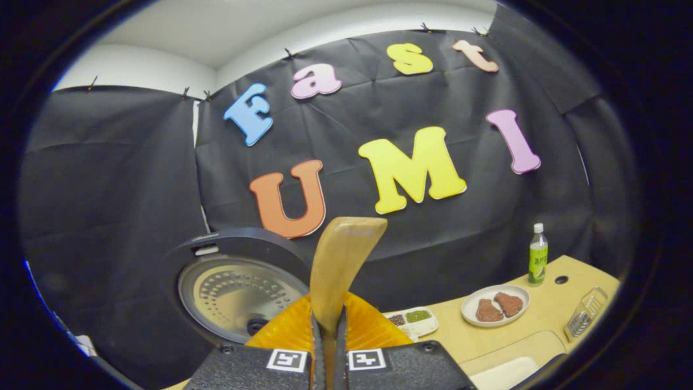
point (337,264) camera range (cm): 10.0
measured depth of point (300,284) (cm): 19.3
point (272,65) to point (241,155) dist (cm): 60.6
Euclidean distance point (300,284) to point (251,300) (cm): 7.4
point (251,300) distance from viewpoint (cm): 19.7
point (241,155) z distance from camera (cm): 83.1
